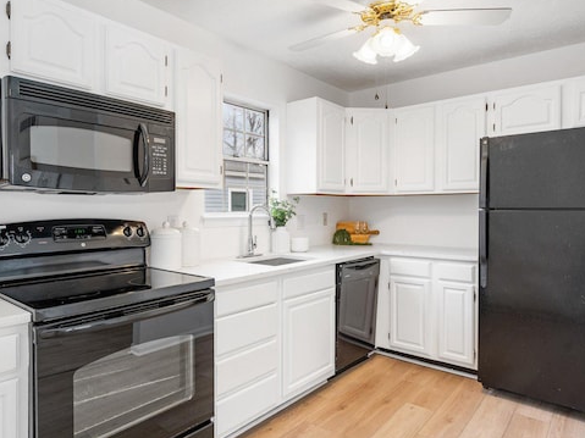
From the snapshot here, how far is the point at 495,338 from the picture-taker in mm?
2775

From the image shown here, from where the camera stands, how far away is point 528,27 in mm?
2868

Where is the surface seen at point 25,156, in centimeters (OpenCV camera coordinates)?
(-103, -24, 151)

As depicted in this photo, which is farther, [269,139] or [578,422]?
[269,139]

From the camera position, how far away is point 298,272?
8.44 ft

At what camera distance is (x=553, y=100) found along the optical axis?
2933mm

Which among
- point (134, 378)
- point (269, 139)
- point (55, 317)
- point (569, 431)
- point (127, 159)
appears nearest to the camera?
point (55, 317)

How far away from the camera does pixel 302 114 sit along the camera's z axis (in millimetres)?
3427

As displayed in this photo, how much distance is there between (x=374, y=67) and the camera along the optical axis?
364cm

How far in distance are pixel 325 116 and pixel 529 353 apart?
224 centimetres

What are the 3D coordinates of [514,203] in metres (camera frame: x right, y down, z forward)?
(1.40, -0.10, 2.67)

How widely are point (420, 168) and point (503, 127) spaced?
0.67m

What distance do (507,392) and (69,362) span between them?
9.00ft

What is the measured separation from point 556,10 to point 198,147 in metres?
2.35

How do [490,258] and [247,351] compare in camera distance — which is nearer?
[247,351]

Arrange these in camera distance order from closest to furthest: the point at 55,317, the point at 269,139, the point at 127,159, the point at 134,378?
1. the point at 55,317
2. the point at 134,378
3. the point at 127,159
4. the point at 269,139

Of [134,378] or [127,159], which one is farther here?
[127,159]

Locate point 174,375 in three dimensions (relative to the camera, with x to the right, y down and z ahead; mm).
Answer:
(-519, 683, 1740)

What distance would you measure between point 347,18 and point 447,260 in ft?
6.06

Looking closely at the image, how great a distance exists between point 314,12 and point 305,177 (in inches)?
49.8

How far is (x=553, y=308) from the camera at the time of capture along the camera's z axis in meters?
2.56

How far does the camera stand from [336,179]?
3548 millimetres

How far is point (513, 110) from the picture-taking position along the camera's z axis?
308 cm
